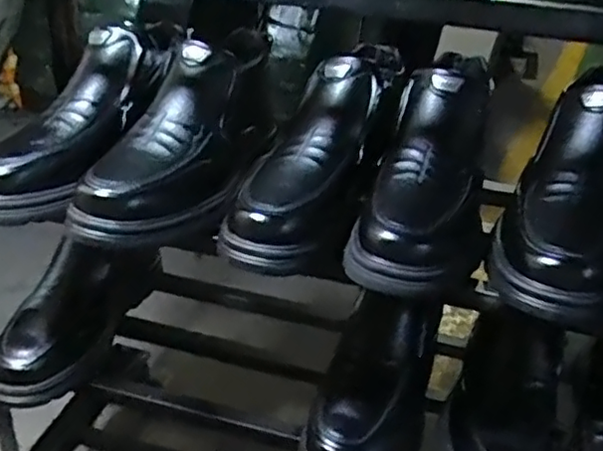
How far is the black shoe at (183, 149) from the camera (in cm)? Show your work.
Edge pixels: (265, 35), (111, 244)
Actual size across the line of sight ≈ 22.8 cm
Size in pixels = √((265 - 111)² + (244 - 35)²) = 260 px
Focal length ≈ 630 px
Distance = focal length · actual size / size in pixels = 630 · 22.8 / 260 = 55.2 cm
